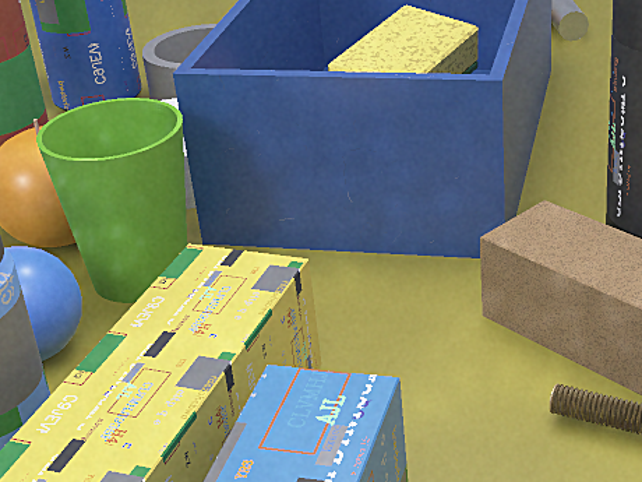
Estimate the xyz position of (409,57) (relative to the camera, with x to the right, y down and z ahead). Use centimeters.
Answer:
(5.9, -12.3, 80.0)

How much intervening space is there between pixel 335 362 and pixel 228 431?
0.119 m

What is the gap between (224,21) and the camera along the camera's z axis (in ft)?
2.628

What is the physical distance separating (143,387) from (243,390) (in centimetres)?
5.1

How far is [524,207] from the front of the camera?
79.1 centimetres

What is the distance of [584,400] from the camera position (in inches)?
22.97

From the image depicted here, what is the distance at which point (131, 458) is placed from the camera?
501 millimetres

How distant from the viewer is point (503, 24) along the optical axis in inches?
38.01

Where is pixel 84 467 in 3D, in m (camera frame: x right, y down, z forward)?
(-0.098, 0.094, 0.499)

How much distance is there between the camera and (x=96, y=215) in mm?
698

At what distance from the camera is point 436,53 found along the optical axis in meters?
0.802

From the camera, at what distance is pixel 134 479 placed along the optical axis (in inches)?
19.26
